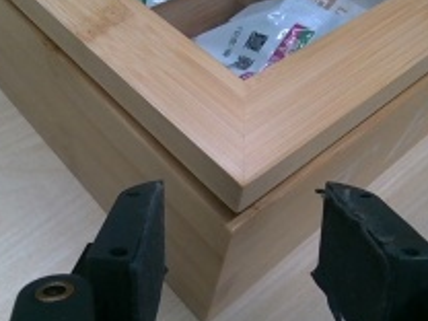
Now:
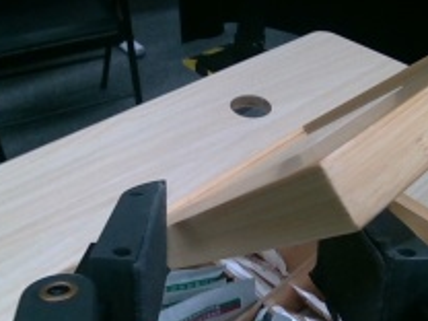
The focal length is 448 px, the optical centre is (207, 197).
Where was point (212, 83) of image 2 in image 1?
out of view
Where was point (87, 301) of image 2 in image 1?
on the gripper
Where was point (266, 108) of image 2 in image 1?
out of view
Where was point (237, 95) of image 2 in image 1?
out of view
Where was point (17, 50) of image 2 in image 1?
out of view
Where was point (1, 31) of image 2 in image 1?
out of view
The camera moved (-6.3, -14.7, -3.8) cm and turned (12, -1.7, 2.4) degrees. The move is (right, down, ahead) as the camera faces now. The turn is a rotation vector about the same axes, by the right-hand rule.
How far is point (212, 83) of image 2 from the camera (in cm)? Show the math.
Same point in image 1: out of view, so can't triangulate
Estimated depth: about 57.3 cm
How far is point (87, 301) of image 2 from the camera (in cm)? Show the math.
Same point in image 1: it moves with the camera, so can't triangulate
Estimated depth: about 6.8 cm
